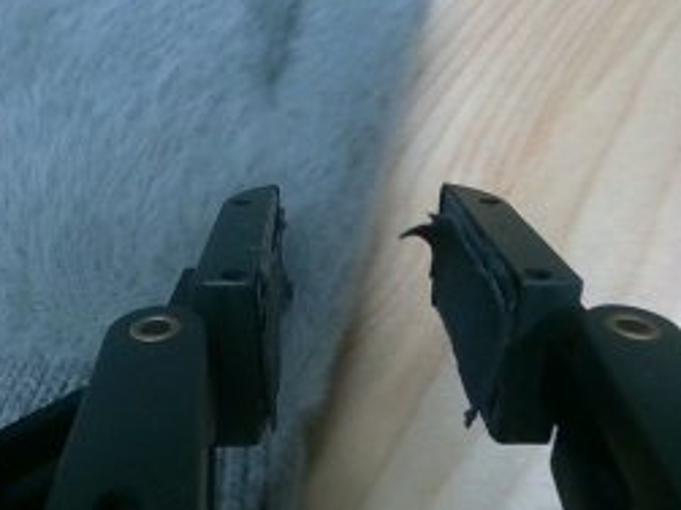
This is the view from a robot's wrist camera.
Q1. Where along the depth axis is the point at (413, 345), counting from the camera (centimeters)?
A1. The depth is 12.9 cm.

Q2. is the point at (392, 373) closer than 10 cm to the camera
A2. no

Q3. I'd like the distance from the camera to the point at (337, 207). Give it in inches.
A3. I'd say 4.8 in.

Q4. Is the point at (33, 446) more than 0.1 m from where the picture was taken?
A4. no

